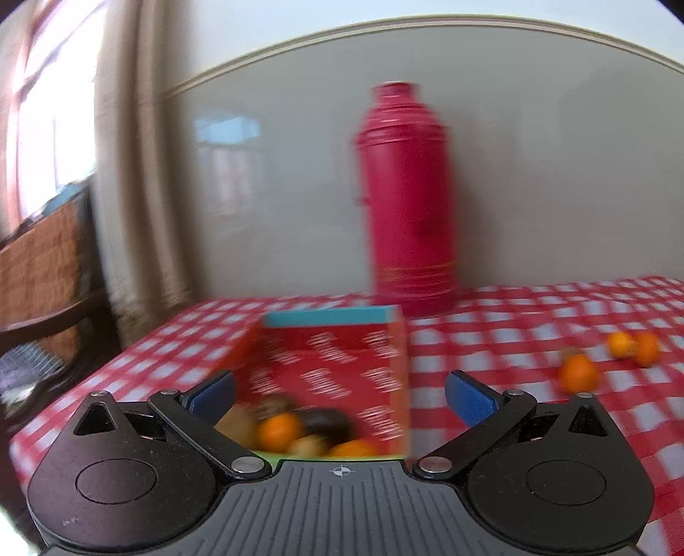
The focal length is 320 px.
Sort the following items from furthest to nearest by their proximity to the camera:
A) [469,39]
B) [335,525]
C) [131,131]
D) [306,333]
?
[131,131] > [469,39] > [306,333] > [335,525]

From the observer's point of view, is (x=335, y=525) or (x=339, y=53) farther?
(x=339, y=53)

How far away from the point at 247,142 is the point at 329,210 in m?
0.235

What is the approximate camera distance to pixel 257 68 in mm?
537

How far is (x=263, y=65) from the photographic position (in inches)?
20.98

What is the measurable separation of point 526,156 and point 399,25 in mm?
353

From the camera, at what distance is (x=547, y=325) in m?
0.368

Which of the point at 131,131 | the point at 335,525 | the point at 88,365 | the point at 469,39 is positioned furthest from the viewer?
the point at 88,365

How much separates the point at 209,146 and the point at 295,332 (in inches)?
19.70

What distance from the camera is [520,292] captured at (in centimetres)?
49.5

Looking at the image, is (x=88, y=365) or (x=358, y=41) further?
(x=88, y=365)

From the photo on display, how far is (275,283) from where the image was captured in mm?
674

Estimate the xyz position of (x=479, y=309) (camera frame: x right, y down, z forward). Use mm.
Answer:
(212, 21, 459)

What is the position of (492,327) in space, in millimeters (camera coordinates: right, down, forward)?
(204, 43, 397)

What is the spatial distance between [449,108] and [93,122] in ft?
2.633

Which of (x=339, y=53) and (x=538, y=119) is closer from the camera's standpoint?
(x=538, y=119)

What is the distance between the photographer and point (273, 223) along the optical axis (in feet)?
2.083

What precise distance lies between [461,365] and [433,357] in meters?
0.036

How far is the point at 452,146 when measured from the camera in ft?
1.665

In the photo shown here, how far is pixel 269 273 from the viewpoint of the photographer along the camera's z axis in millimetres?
671

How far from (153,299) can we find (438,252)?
60.5 cm

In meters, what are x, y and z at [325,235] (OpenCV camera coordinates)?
(-0.031, -0.118, 0.615)

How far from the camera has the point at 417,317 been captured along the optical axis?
1.519 feet
